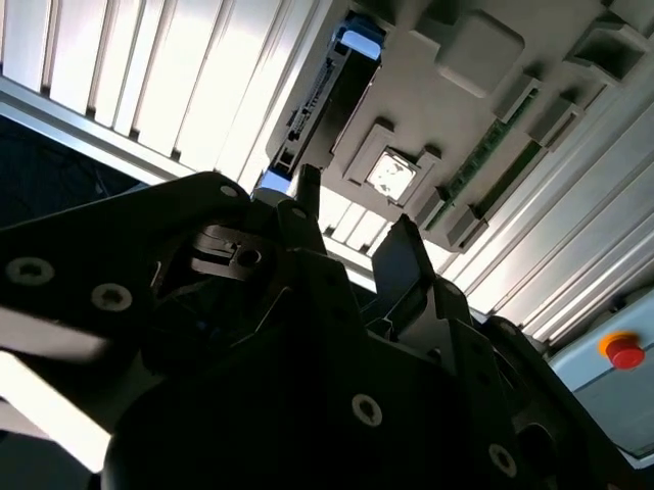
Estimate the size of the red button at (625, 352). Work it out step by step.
Actual size ≈ 2.9 cm
Endpoints: (611, 362), (637, 345)
Size in the image = √((637 - 611)² + (362 - 345)²) = 31 px
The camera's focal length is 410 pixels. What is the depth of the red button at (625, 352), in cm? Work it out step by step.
Depth = focal length × actual size / size in the image = 410 × 2.9 / 31 = 38.4 cm
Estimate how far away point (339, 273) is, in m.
0.093
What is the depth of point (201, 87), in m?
0.335
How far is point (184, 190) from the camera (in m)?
0.101
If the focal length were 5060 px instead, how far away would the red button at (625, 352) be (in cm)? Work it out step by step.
Depth = focal length × actual size / size in the image = 5060 × 2.9 / 31 = 473.4 cm
